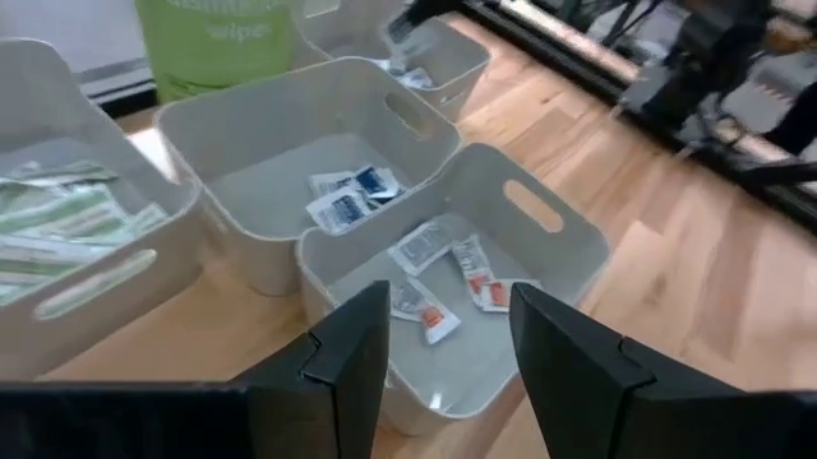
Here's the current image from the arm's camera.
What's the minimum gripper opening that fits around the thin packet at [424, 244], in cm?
~3.1 centimetres

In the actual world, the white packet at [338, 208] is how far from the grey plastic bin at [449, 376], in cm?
~15.8 centimetres

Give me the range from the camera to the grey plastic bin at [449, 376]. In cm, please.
~28.9 centimetres

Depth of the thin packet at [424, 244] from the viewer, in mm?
~351 millimetres

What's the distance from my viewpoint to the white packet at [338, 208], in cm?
~34.2 centimetres

